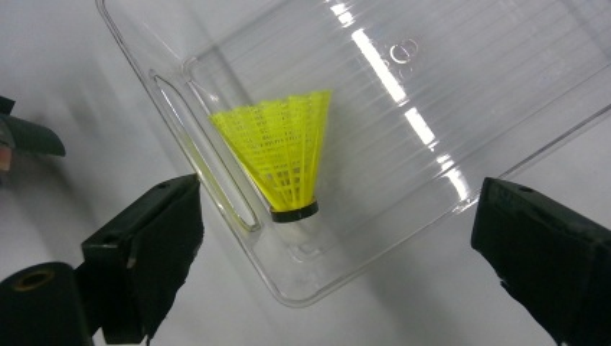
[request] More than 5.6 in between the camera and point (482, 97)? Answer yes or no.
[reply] yes
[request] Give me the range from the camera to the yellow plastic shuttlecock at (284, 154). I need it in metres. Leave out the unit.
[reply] 0.156
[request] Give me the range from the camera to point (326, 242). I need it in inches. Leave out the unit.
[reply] 7.6
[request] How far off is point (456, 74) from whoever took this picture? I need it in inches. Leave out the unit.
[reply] 7.7
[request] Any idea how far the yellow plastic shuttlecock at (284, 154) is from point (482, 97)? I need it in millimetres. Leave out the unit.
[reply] 131
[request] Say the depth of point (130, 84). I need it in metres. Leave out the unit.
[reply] 0.207
